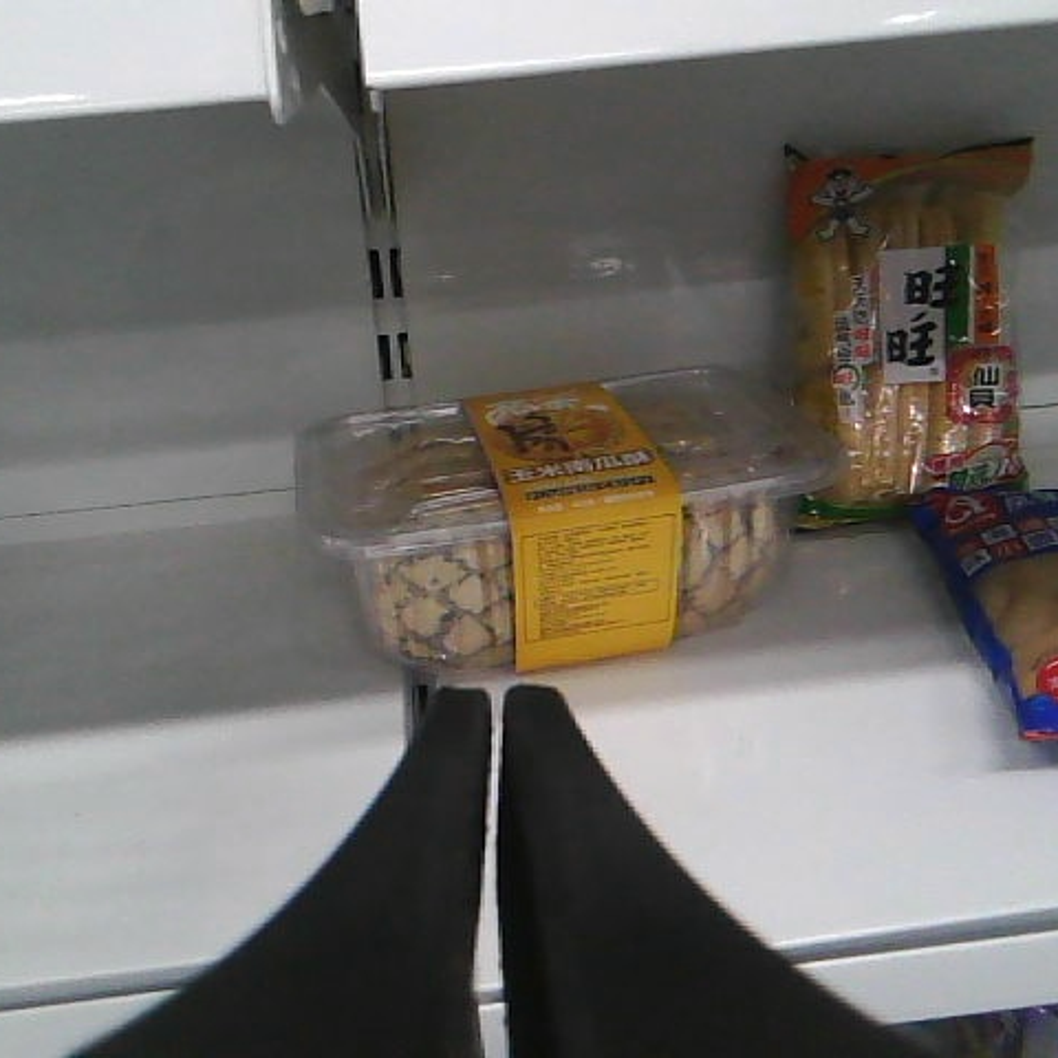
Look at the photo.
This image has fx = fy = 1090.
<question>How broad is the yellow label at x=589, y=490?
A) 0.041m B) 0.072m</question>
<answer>B</answer>
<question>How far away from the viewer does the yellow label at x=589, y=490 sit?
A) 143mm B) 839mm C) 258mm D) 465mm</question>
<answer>D</answer>
